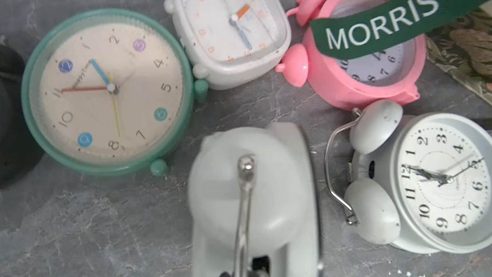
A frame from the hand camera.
1. Which side of the mint green clock at [110, 88] is the inner side, facing the pink clock at [363, 80], in the image, left or right?
right
2. Measuring horizontal pixel position from the image's left edge, is the mint green clock at [110, 88] nearer to that edge than the pink clock at [363, 80]?
yes
